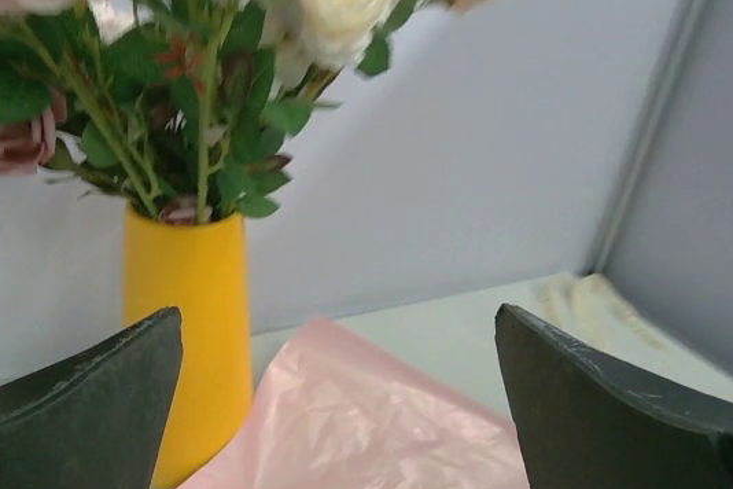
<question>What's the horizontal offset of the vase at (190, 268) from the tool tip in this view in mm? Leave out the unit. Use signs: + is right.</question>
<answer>-111</answer>
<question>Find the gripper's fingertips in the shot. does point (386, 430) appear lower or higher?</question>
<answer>lower</answer>
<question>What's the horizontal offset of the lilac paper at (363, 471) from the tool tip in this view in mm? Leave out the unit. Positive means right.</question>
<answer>20</answer>
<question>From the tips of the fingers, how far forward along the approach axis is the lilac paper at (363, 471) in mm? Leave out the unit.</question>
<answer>77</answer>
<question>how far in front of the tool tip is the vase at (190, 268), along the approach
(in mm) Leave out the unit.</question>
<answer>156</answer>
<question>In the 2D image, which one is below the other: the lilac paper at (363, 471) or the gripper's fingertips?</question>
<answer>the lilac paper at (363, 471)</answer>
